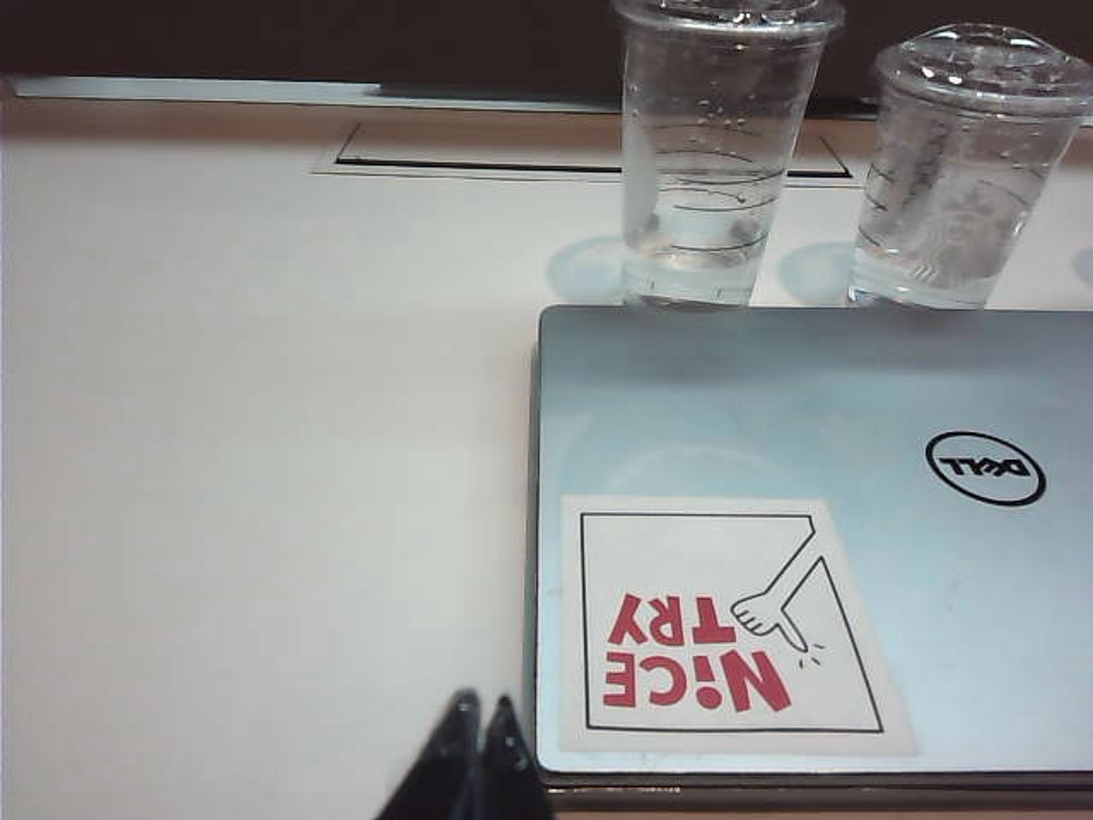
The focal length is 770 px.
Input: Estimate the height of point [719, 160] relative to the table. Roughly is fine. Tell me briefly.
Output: Its height is 9 cm.
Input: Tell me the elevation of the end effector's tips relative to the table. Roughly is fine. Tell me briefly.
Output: The tips are 12 cm up.
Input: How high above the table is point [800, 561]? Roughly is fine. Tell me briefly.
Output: Its height is 2 cm.
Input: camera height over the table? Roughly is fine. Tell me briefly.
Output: The camera is at 21 cm.
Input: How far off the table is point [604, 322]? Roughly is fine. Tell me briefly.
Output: It's 2 cm up.
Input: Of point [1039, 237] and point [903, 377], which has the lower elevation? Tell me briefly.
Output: Point [1039, 237] is lower.
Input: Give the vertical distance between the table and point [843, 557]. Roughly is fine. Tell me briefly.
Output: It's 2 cm up.
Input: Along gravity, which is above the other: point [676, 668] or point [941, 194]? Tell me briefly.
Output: Point [941, 194] is higher.
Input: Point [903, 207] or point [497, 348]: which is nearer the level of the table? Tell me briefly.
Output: It's point [497, 348].
